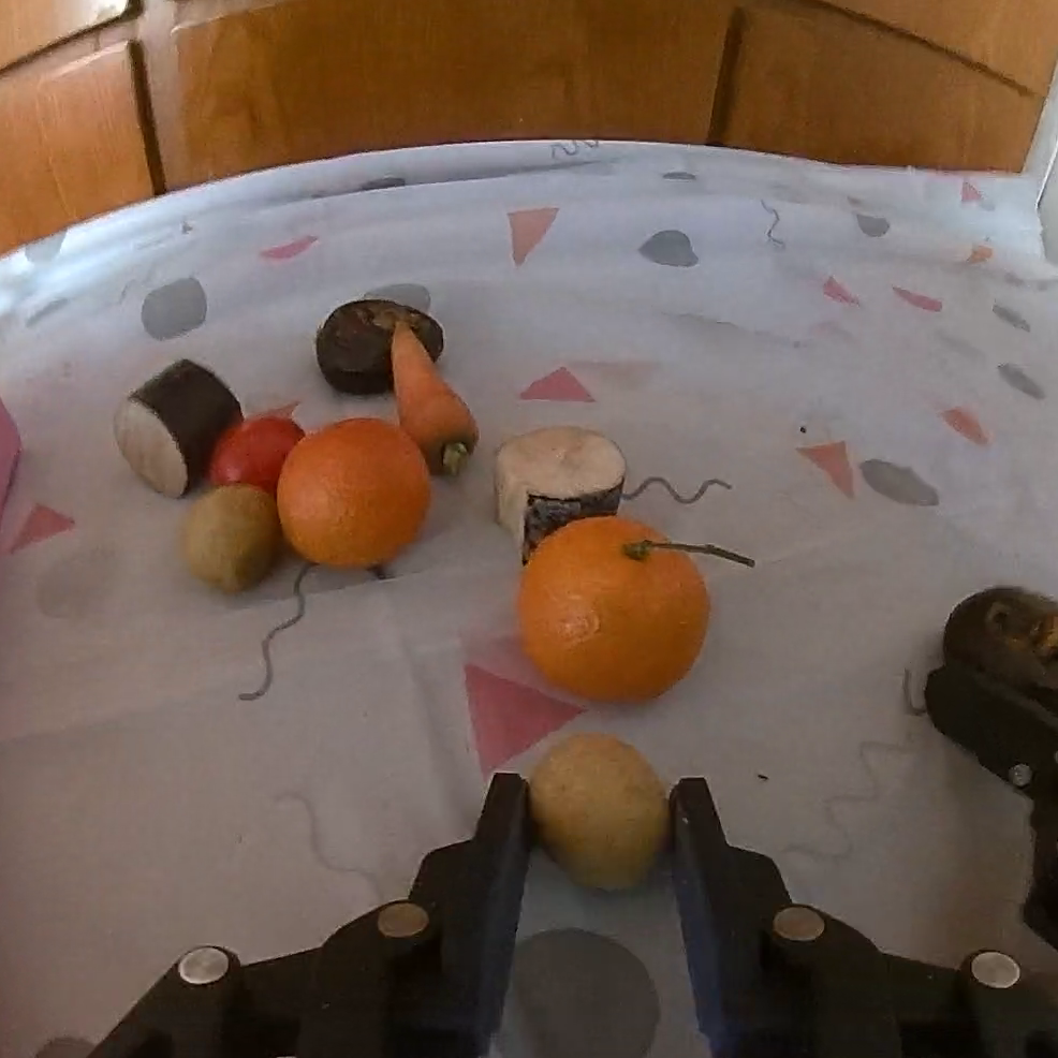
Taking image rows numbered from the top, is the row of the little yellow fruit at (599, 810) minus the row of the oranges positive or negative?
positive
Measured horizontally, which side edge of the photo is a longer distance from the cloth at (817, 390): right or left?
left
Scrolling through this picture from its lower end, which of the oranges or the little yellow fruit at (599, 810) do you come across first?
the little yellow fruit
